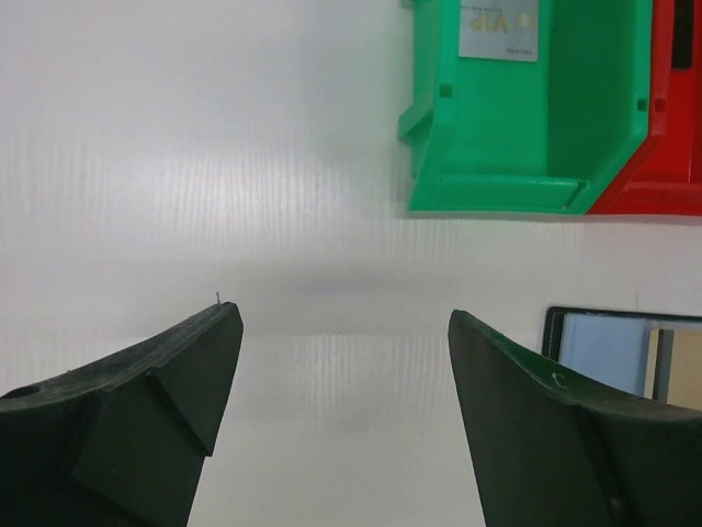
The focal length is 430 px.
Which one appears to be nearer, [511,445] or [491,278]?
[511,445]

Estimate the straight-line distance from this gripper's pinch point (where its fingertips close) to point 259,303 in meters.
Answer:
0.143

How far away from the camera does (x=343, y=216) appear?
28.6 cm

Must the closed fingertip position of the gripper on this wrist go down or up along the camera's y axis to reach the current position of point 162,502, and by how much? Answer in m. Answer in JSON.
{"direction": "down", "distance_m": 0.035}

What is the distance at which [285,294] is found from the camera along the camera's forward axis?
0.926 feet

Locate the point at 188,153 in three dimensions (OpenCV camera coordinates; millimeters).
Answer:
(-106, -72, 270)

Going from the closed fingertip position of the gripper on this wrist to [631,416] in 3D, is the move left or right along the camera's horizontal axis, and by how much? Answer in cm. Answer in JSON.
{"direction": "right", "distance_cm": 4.1}

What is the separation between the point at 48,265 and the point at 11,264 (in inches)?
0.82

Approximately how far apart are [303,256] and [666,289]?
0.277 meters

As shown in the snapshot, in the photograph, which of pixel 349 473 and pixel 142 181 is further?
pixel 349 473

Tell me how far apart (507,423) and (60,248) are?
0.276m

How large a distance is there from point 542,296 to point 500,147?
0.111 m

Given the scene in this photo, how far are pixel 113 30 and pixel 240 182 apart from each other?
119 mm

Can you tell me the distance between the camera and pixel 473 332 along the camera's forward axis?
118mm

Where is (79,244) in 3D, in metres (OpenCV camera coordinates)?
(-0.170, -0.014, 0.262)

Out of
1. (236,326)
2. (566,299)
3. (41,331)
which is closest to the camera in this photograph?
(236,326)

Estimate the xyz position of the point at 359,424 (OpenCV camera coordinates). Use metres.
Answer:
(0.003, 0.107, 0.294)

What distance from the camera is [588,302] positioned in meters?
0.316

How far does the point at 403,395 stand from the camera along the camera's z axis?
297mm

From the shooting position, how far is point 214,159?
27.2cm

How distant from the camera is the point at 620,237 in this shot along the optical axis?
0.318m

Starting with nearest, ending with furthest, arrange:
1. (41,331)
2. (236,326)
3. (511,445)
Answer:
1. (511,445)
2. (236,326)
3. (41,331)

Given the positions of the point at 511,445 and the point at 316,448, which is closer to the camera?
the point at 511,445

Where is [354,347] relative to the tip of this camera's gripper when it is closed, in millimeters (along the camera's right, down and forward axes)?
(4, 38, 141)

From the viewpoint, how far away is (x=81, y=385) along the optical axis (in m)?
0.078

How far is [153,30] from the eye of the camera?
0.264 m

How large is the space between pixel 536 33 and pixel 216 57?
21.6 cm
